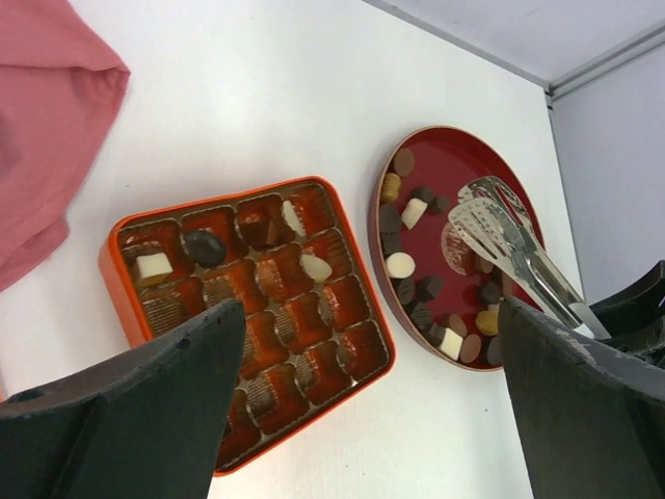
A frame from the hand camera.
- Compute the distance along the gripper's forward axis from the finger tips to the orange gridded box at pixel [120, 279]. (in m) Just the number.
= 0.09
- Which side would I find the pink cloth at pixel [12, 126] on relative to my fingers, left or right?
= left
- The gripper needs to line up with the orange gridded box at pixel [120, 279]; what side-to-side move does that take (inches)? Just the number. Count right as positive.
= -6
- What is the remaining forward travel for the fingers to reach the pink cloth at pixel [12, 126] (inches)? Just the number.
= 6
